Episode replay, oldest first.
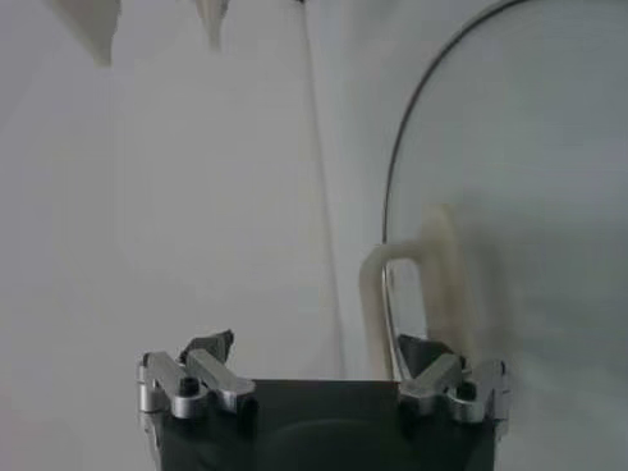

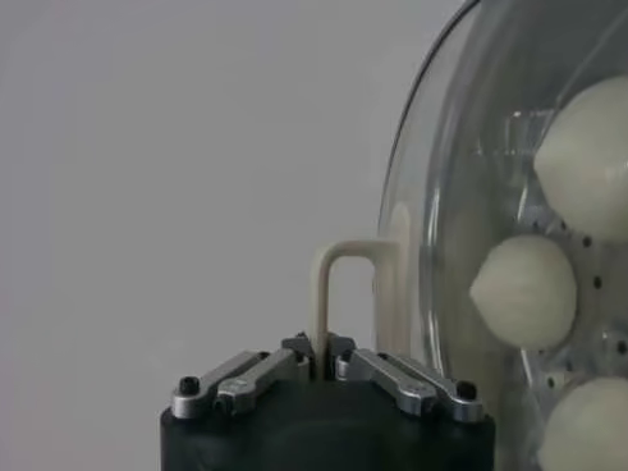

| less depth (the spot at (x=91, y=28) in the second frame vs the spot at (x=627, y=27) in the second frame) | the spot at (x=627, y=27) in the second frame |
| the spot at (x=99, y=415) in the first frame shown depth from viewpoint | 494 mm |
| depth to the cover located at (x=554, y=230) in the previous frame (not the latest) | 181 mm |
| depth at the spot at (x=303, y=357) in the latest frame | 206 mm |
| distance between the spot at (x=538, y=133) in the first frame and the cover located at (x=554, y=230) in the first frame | 42 mm |
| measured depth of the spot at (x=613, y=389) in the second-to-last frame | 164 mm |
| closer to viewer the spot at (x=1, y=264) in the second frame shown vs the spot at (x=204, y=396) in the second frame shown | the spot at (x=204, y=396) in the second frame shown |
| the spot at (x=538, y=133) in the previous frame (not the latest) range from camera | 182 mm |
